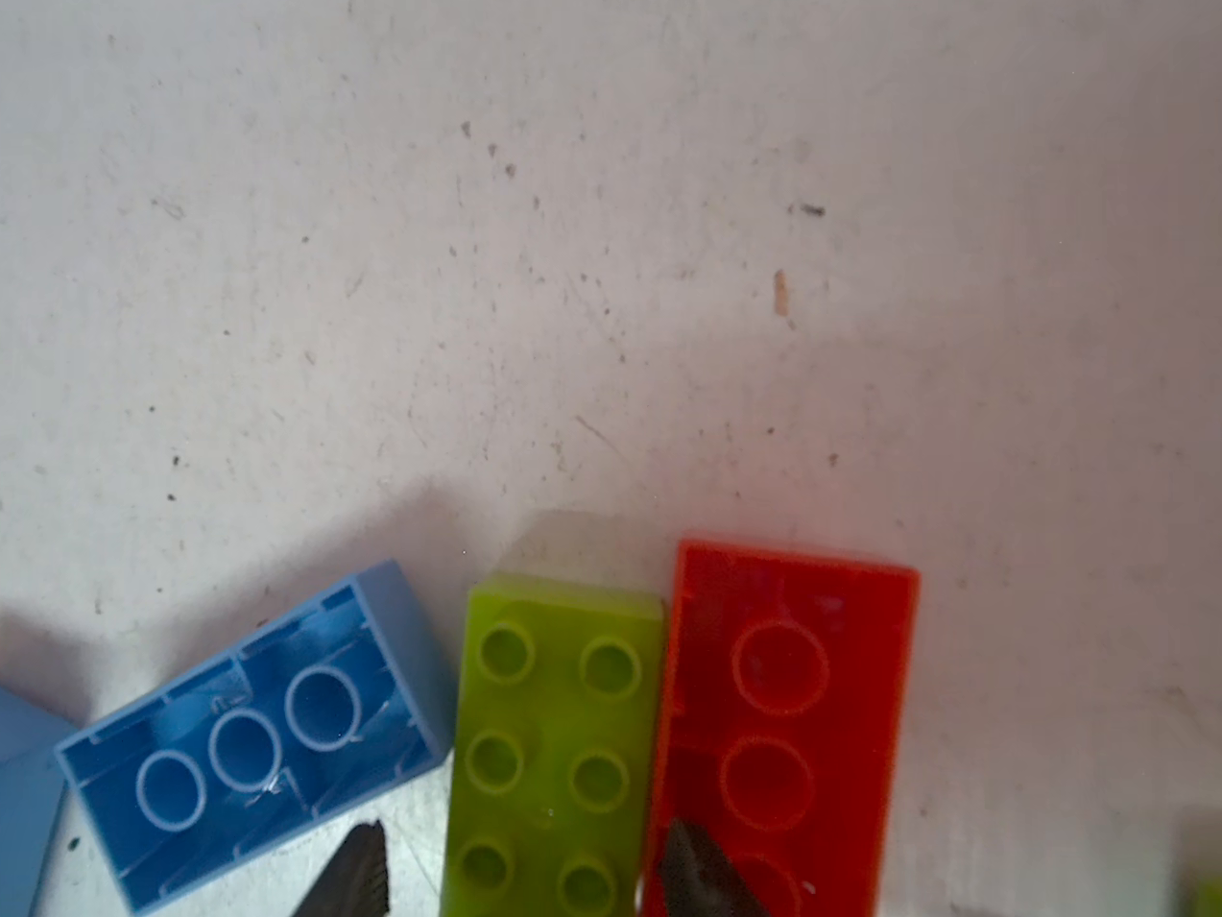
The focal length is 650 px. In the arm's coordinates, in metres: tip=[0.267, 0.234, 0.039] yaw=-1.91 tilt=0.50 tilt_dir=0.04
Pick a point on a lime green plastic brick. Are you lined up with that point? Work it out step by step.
Lime green plastic brick: at (563, 648)
Where the gripper would land: (523, 821)
Error right in the picture ≈ 0.006 m
Error up in the picture ≈ 0.027 m
Picture right, in the arm's axes = (cos(yaw), sin(yaw)) = (cos(-1.91), sin(-1.91)) = (-0.333, -0.943)
Picture up, in the arm's axes = (-sin(yaw), cos(yaw)) = (0.943, -0.333)
Move = error right × picture right + error up × picture up = 0.006 × (-0.333, -0.943) + 0.027 × (0.943, -0.333) = (0.023, -0.015) m
New position = tip + move = (0.267, 0.234) + (0.023, -0.015) = (0.290, 0.219) m
Distance to move = √(0.023² + (-0.015)²) = 0.027 m
Lined up (within 0.02 m)? 0.027 ≥ 0.02, so no
